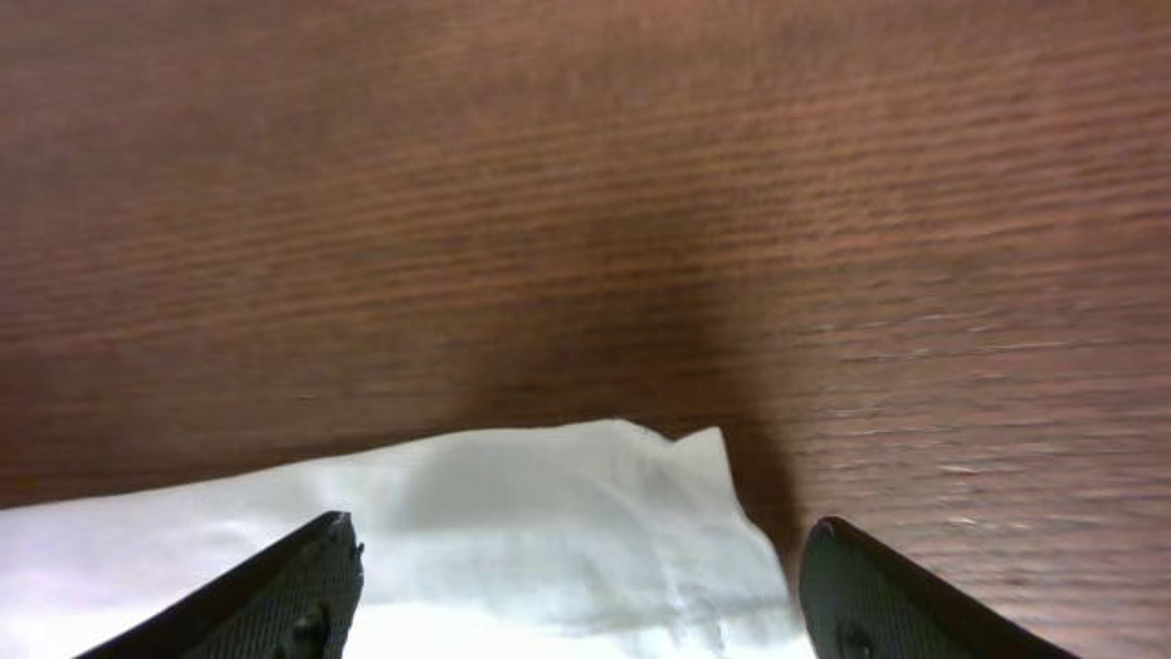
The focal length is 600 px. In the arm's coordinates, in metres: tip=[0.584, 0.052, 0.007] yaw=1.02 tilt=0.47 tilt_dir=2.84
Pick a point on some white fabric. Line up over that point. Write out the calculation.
White fabric: pixel (562, 540)
Where the gripper would land: (591, 515)
Error right in the image: about -0.005 m
Error up in the image: about -0.005 m
Image right, in the arm's axes = (cos(yaw), sin(yaw)) = (cos(1.02), sin(1.02)) = (0.523, 0.852)
Image up, in the arm's axes = (-sin(yaw), cos(yaw)) = (-0.852, 0.523)
Move = error right * image right + error up * image up = -0.005 * (0.523, 0.852) + (-0.005) * (-0.852, 0.523) = (0.002, -0.007) m
New position = tip + move = (0.584, 0.052) + (0.002, -0.007) = (0.586, 0.045) m
Length of the move = sqrt(0.002^2 + (-0.007)^2) = 0.007 m
Lined up before moving (within 0.02 m)? 0.007 < 0.02, so yes
